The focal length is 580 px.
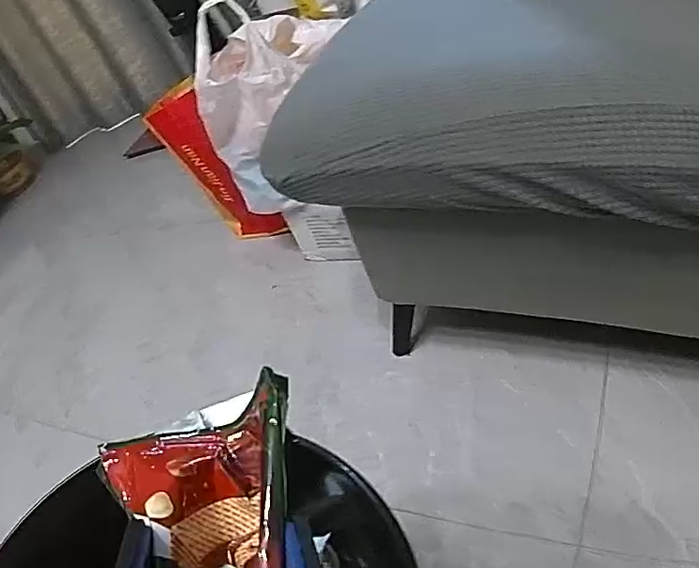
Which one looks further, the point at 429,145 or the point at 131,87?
the point at 131,87

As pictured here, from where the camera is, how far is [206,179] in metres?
1.13

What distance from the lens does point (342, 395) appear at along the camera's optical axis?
81.5 cm

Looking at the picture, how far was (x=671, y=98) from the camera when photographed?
0.41 m

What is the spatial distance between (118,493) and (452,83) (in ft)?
1.57

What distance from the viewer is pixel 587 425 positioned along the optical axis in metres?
0.67

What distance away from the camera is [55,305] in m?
1.31

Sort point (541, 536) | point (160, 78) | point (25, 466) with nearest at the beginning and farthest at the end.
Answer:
point (541, 536), point (25, 466), point (160, 78)

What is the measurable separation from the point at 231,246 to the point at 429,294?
0.60 metres

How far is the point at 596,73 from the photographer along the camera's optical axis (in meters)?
0.45

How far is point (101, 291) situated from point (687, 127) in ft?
4.02

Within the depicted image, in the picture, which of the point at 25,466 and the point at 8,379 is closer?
the point at 25,466

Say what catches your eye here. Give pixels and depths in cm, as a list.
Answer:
- grey sofa (653, 136): 41.3 cm

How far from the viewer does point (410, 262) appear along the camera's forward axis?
2.302 feet

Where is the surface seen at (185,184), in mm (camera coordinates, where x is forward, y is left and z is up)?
(1551, 440, 283)

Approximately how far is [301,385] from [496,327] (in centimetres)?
30.1

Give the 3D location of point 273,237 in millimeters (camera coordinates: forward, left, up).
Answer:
(1184, 153, 96)

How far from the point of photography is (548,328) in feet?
2.62
